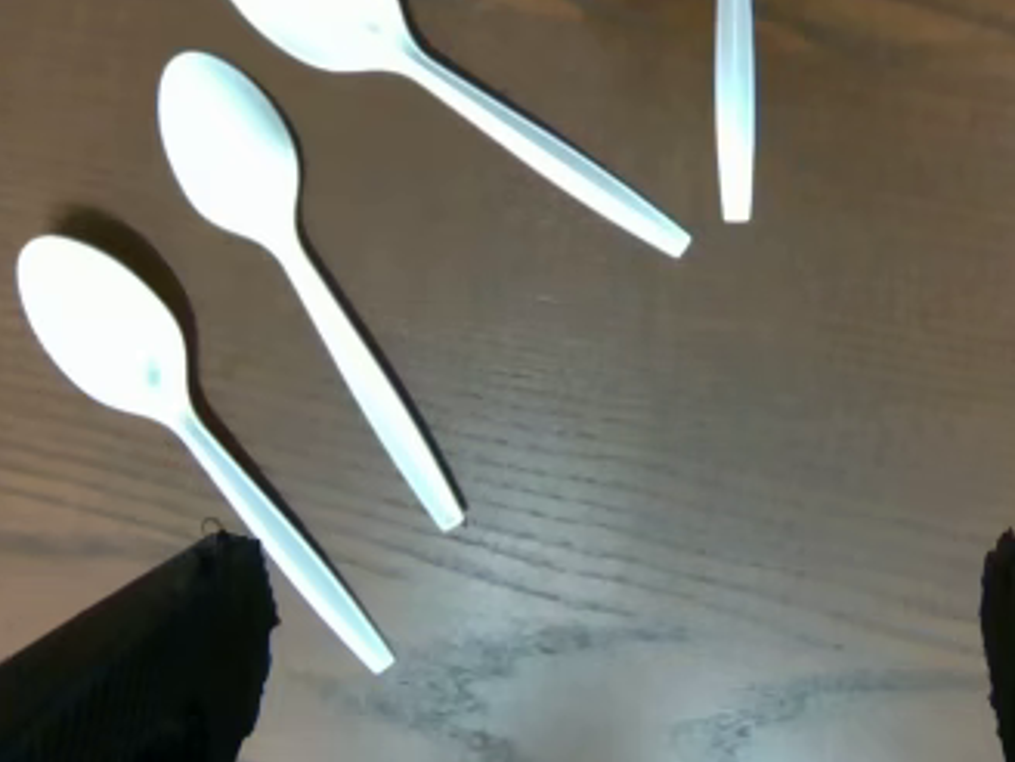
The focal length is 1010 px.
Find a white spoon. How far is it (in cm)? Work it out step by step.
Location: (230, 150)
Endpoints: (177, 57), (445, 528)
Apparent size = sqrt((445 - 177)^2 + (528 - 57)^2) = 542 px
True size ≈ 16.8 cm
Distance = focal length * true size / apparent size = 1010 * 16.8 / 542 = 31.3 cm
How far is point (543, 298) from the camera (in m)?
0.31
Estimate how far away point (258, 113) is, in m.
0.31
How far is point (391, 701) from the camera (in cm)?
31.6
